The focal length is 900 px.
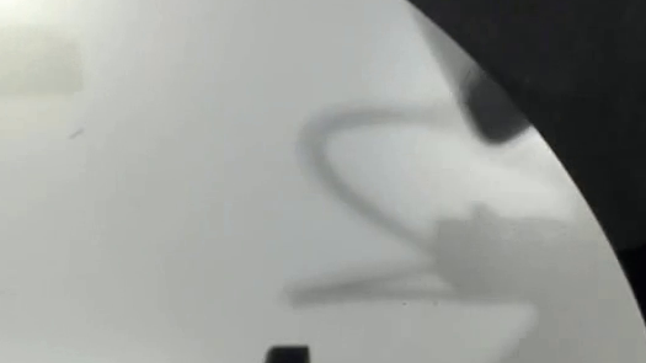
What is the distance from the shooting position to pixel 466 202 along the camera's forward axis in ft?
1.75

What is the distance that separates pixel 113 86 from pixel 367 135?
0.14 meters

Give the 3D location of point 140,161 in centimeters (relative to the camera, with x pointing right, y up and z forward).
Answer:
(-10.0, 1.0, 50.9)

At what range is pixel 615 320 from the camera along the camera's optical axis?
0.56 metres

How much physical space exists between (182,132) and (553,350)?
0.26 meters

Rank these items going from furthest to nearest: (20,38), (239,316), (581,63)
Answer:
(581,63) > (239,316) > (20,38)

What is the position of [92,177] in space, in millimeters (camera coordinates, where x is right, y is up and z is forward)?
(-126, 1, 508)

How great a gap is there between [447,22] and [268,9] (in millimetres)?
830

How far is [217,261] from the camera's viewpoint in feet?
1.72

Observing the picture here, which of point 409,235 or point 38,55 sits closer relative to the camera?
point 38,55

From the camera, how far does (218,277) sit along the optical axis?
0.53 meters

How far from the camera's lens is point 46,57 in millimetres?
494

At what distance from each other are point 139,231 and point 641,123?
1016 millimetres

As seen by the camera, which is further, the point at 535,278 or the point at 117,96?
the point at 535,278

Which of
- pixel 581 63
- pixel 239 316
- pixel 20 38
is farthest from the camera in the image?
pixel 581 63

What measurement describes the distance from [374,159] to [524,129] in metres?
0.09

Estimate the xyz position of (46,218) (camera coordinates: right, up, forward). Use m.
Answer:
(-0.152, -0.021, 0.509)

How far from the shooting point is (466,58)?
20.24 inches

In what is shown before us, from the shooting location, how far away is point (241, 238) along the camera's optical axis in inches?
20.58

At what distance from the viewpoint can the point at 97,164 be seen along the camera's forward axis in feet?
1.66

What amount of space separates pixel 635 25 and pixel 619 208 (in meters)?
0.27

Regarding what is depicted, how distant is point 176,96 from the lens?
0.51 metres

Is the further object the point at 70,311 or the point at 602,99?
the point at 602,99
